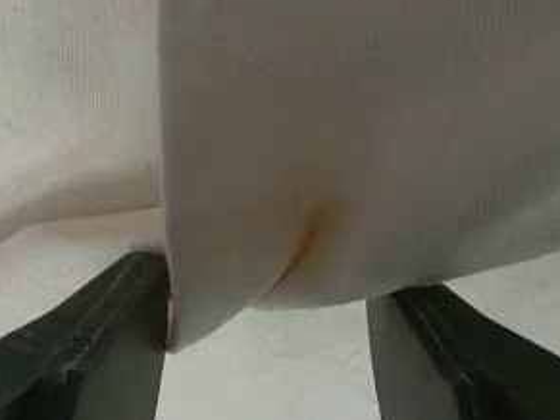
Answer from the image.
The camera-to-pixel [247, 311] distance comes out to 18.0 centimeters.
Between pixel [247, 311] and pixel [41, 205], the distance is 5.3 centimeters.
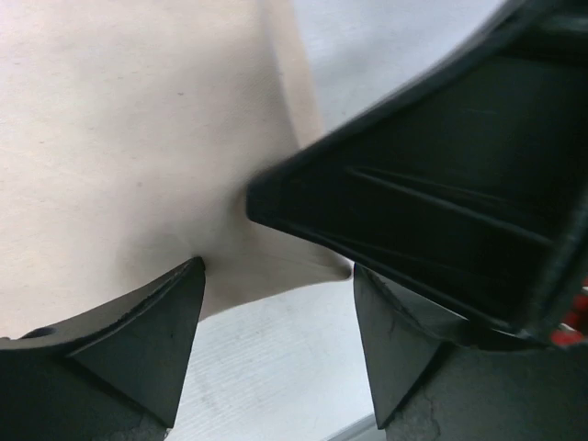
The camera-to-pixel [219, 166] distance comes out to 21.9 centimeters.
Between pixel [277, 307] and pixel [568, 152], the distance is 24.2 centimeters.
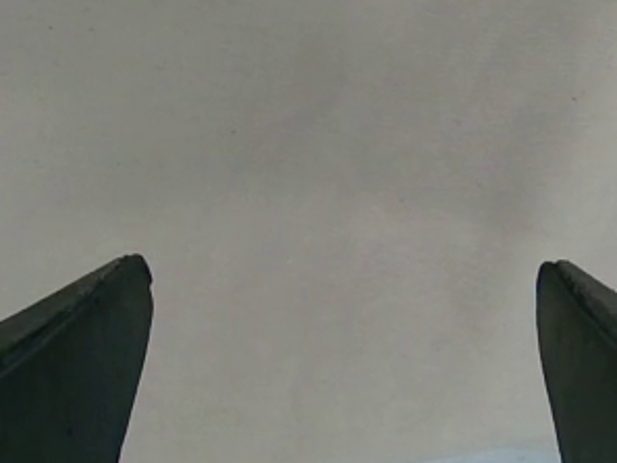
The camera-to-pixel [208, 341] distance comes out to 27.9 centimeters.
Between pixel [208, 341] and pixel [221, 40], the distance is 10.8 centimeters.
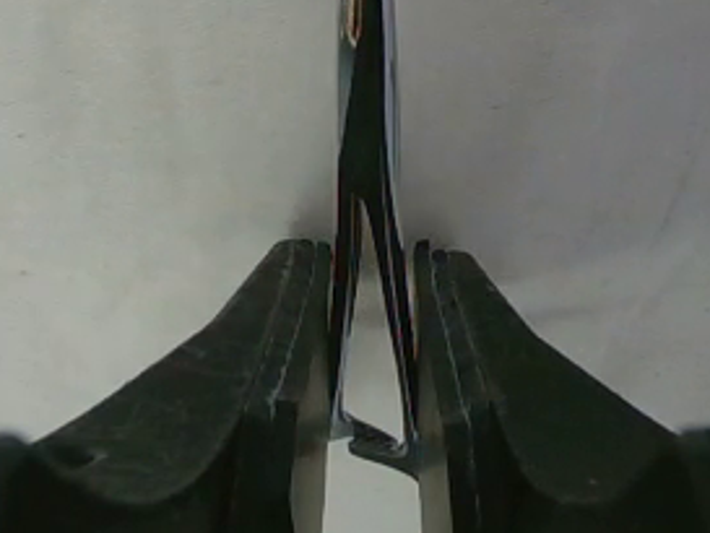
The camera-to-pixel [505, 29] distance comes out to 12.8 centimeters.
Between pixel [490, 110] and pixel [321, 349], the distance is 4.3 centimeters.
